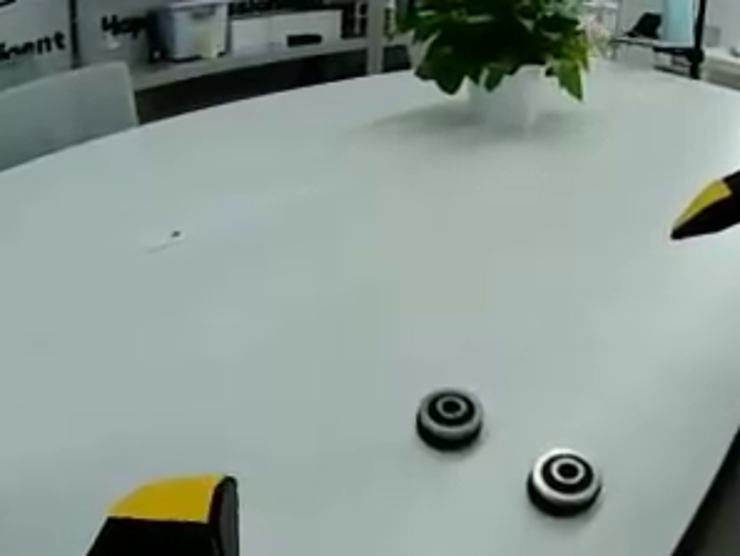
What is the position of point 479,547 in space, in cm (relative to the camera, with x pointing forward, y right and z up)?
(26.4, 5.2, -15.1)

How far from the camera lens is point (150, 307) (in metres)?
0.485

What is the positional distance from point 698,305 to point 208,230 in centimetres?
54.4

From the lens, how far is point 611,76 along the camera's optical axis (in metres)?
1.475

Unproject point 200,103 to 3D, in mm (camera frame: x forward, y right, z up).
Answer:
(2676, -966, 903)

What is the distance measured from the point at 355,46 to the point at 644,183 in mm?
2213

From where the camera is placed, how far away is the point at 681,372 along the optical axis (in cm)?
35.9

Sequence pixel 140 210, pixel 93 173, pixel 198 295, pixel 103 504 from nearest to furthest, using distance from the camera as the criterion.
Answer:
pixel 103 504 → pixel 198 295 → pixel 140 210 → pixel 93 173

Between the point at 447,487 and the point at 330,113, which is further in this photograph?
the point at 330,113

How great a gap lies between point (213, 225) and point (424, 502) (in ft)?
1.456

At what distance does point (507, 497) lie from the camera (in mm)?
291

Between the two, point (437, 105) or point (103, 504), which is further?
point (437, 105)

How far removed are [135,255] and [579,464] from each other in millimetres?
508

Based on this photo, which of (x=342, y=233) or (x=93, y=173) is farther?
(x=93, y=173)

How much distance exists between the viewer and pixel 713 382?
1.128ft

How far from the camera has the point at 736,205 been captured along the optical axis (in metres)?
0.269

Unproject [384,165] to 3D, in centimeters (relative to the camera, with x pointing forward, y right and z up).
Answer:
(78.1, 1.9, 16.7)

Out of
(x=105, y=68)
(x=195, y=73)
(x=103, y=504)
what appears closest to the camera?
(x=103, y=504)

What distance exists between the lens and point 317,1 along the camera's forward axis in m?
2.785

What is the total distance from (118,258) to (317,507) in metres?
0.410

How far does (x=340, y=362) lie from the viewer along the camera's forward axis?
0.410m

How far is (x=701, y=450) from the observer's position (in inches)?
11.53

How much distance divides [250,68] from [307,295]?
259.8 centimetres
